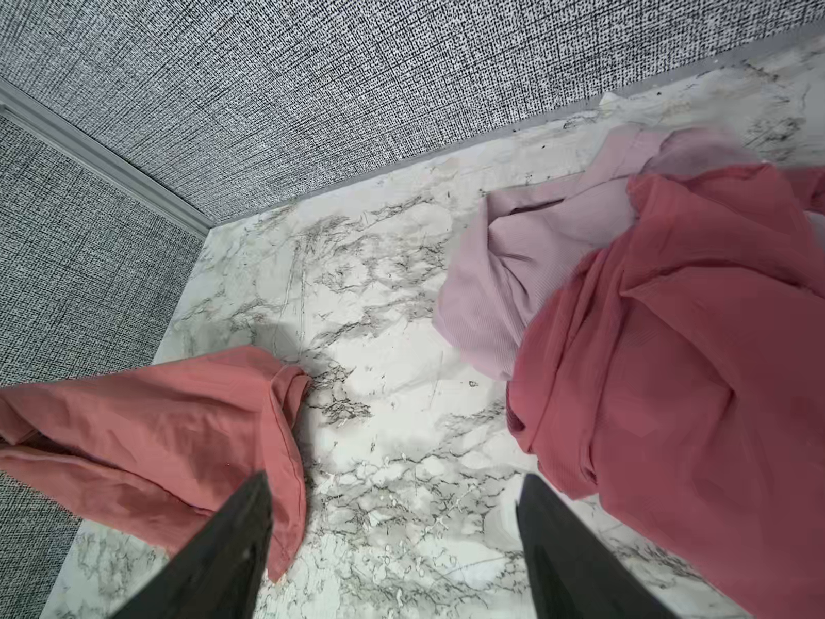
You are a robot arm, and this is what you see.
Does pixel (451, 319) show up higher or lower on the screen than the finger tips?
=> higher
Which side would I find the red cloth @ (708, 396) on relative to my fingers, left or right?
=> right
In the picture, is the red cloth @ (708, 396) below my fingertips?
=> no
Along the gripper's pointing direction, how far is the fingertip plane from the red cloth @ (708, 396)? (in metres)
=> 0.078 m
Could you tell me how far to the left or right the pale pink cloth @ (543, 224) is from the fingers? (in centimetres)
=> right 12.4 cm
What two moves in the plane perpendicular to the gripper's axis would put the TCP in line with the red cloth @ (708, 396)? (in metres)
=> right 0.166 m, down 0.038 m
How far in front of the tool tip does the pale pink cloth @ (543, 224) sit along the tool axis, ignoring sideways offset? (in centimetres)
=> 21.9 cm
